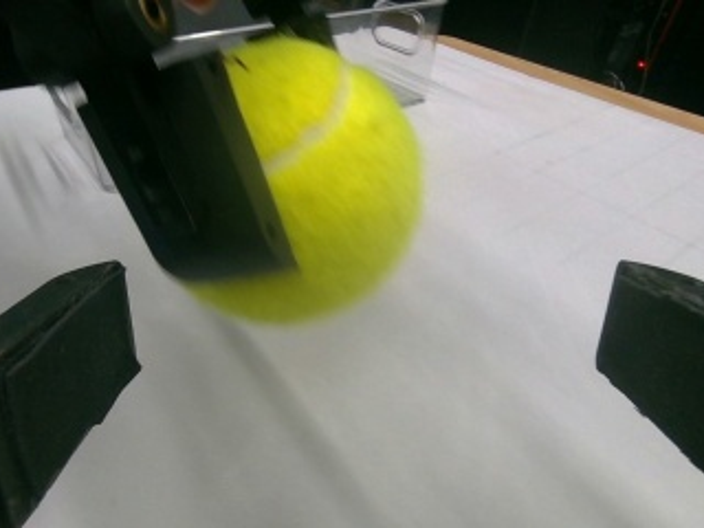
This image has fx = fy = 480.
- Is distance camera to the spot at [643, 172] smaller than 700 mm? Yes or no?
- yes
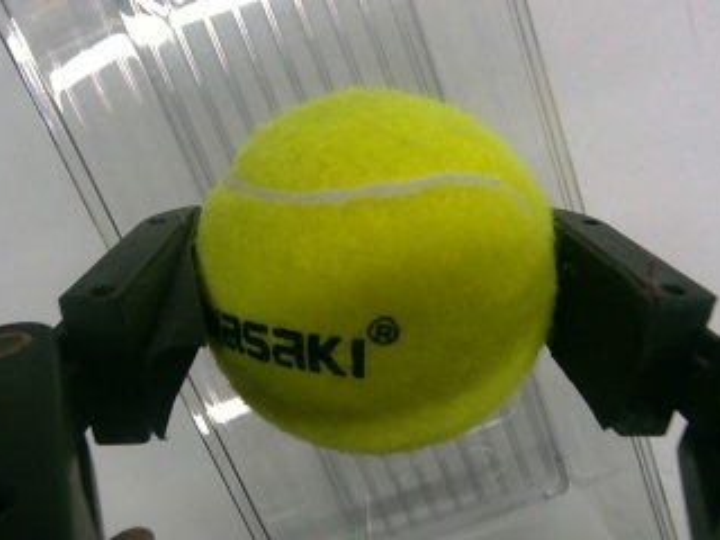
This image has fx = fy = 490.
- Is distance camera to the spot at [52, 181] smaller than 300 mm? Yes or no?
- yes
